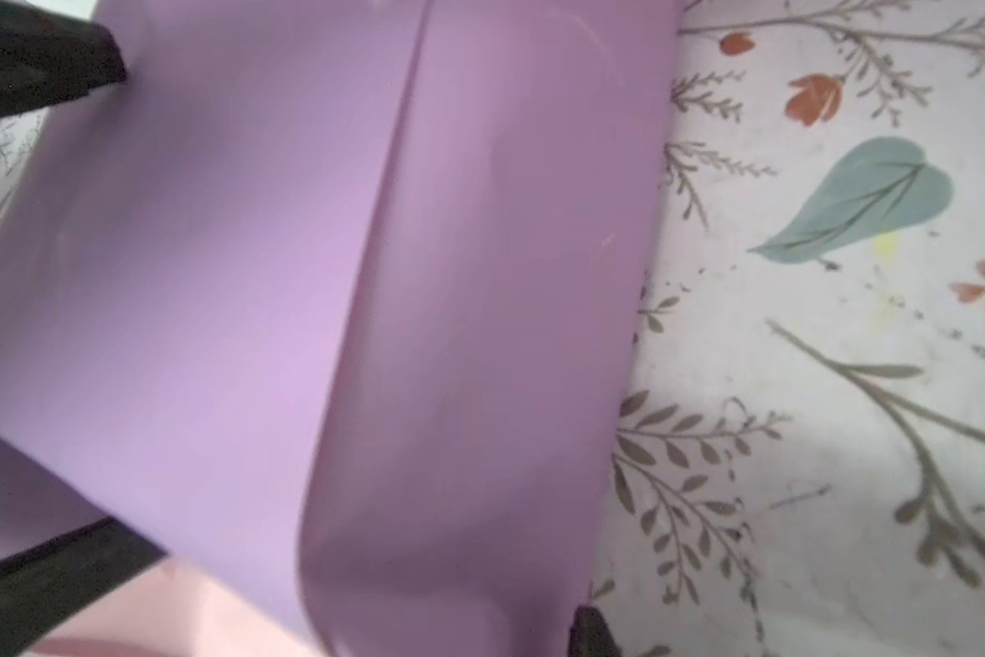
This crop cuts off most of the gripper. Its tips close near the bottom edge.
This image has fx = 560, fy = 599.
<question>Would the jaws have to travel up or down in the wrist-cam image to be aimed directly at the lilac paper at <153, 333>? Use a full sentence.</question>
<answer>For pointing at the lilac paper at <153, 333>, the required shift in the wrist image is up.</answer>
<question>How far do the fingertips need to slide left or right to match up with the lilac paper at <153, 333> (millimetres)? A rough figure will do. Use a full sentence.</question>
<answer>The lateral offset of the lilac paper at <153, 333> from the gripper fingertips is 52 millimeters to the left.</answer>
